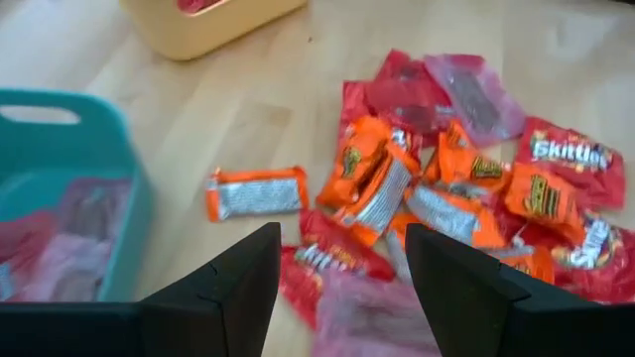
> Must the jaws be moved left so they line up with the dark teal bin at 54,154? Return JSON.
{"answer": true}
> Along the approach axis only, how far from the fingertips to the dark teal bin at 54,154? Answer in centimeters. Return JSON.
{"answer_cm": 12.7}
